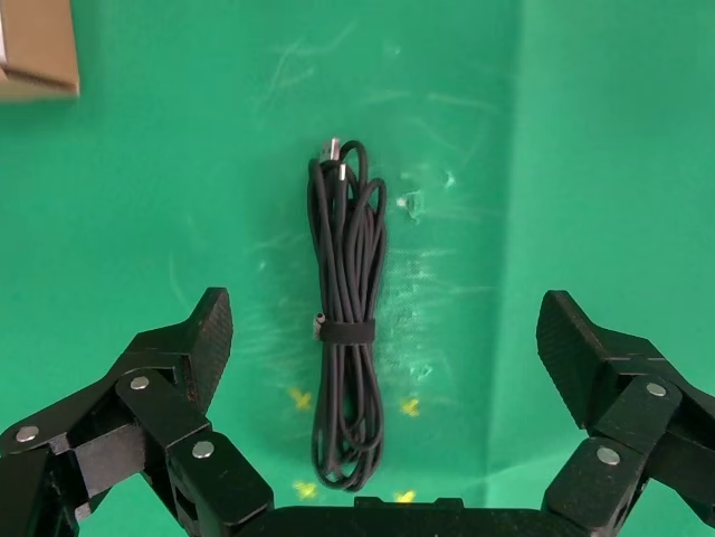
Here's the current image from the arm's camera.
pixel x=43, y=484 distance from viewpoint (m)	0.082
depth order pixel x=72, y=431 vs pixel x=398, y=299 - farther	pixel x=398, y=299
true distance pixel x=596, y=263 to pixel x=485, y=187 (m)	0.074
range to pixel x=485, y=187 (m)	0.263
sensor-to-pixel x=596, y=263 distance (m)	0.266
